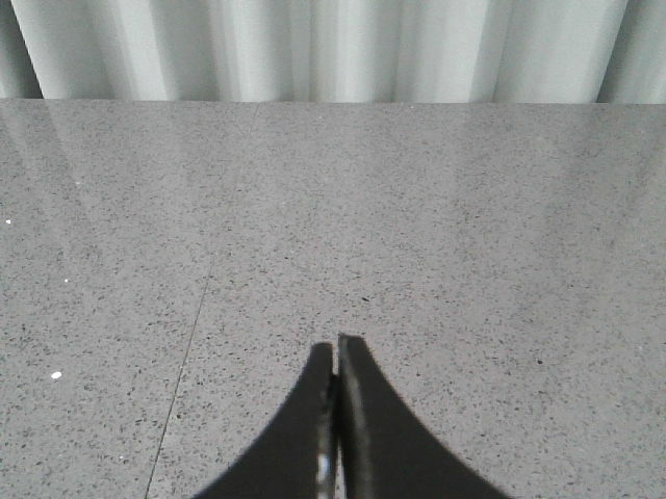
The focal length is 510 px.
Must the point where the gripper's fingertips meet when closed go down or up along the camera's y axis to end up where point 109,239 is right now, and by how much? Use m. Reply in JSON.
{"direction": "up", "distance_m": 0.030}

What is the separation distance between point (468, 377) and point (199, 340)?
0.184 metres

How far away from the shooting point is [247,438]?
0.301 meters

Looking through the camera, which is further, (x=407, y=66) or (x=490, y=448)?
(x=407, y=66)

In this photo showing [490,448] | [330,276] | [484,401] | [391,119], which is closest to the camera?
[490,448]

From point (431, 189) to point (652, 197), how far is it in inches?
8.45

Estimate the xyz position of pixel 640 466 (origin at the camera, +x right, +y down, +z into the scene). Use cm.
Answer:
(17.6, 12.9, 29.1)

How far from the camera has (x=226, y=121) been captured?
2.048 feet

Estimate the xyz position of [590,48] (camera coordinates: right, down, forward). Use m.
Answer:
(0.318, -0.230, 0.630)

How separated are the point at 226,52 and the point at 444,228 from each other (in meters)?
0.376

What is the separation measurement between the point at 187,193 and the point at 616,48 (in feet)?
1.836

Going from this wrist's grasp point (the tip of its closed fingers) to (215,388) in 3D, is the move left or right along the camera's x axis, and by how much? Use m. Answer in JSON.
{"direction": "left", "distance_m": 0.075}

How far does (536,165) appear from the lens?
0.549 metres

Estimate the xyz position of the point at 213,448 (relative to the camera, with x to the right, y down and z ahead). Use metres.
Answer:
(-0.067, 0.121, 0.297)

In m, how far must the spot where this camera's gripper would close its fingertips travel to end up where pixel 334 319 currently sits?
0.259

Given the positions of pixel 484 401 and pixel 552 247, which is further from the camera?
pixel 552 247

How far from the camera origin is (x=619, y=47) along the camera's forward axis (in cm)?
65.2

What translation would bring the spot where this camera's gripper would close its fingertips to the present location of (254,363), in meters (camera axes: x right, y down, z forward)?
(-0.053, 0.052, 0.227)

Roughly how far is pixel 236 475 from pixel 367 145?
53.6 cm

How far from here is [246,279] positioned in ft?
1.333

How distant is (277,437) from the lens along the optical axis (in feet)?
0.249

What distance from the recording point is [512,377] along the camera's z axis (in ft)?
1.105

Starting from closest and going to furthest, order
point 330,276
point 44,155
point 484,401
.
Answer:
point 484,401 < point 330,276 < point 44,155

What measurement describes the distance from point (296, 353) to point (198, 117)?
38.7cm

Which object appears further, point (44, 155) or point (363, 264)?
point (44, 155)

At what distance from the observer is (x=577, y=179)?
52.9 centimetres

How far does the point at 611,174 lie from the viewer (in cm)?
53.8
